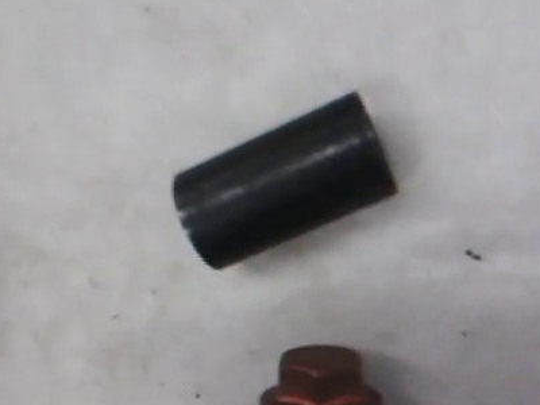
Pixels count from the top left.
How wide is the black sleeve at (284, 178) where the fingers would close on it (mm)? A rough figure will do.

17 mm

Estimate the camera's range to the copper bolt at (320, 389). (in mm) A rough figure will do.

109 mm

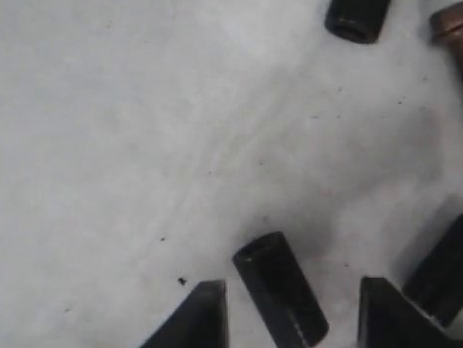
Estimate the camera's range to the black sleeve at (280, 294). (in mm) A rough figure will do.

134 mm

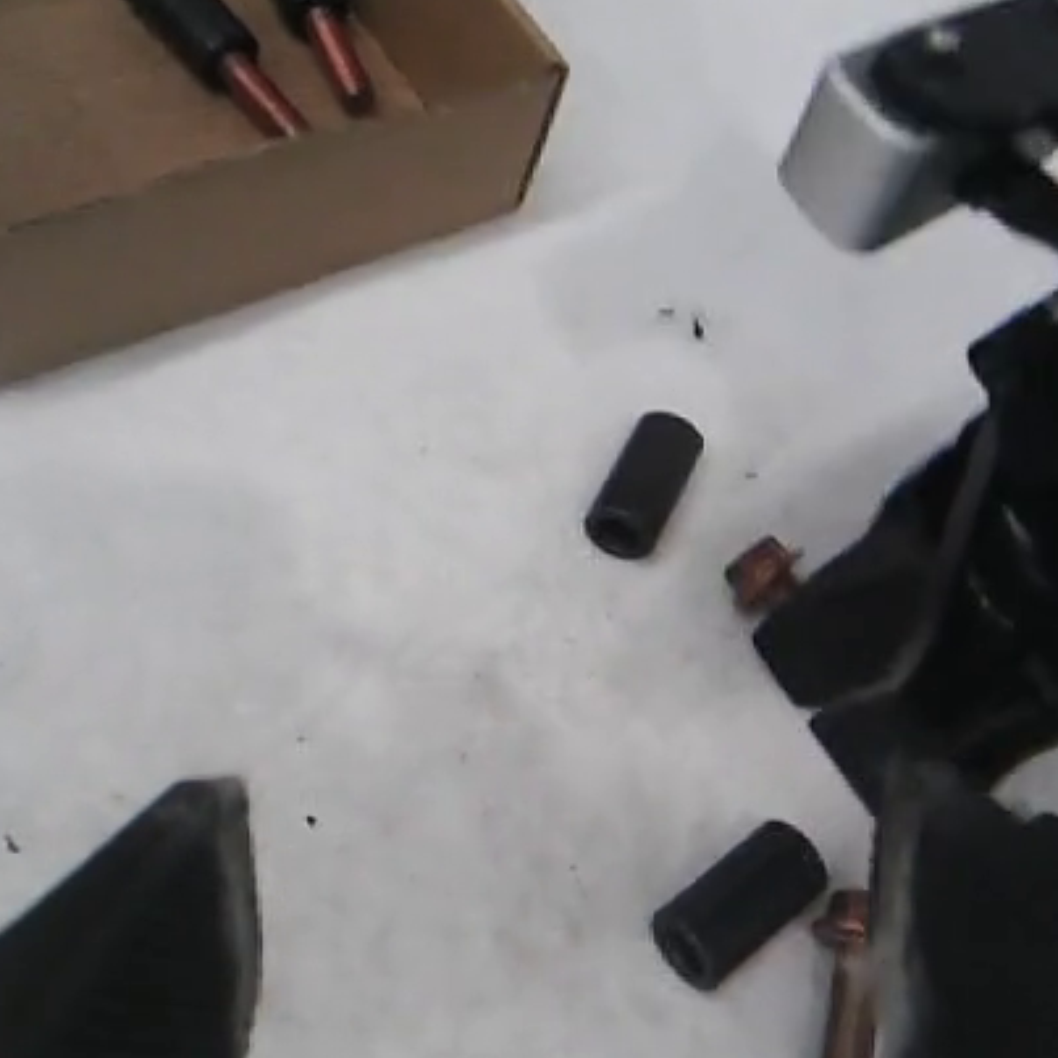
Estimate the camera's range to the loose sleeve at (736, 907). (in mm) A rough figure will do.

245 mm

